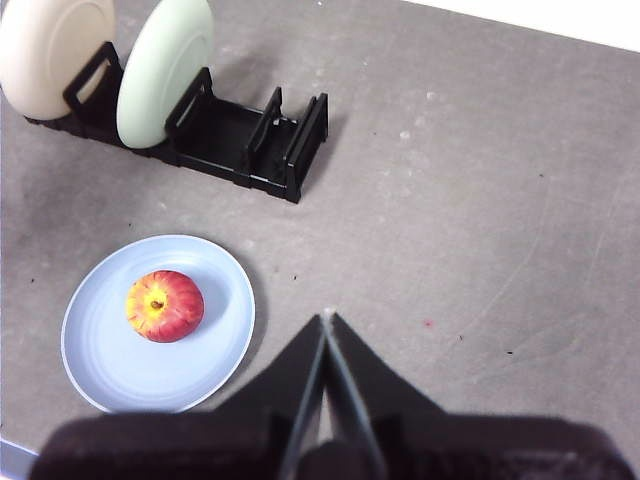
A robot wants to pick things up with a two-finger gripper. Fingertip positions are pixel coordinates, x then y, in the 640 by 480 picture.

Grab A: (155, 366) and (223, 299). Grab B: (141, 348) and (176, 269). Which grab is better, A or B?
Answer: B

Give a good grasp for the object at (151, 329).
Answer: [[132, 341], [203, 280]]

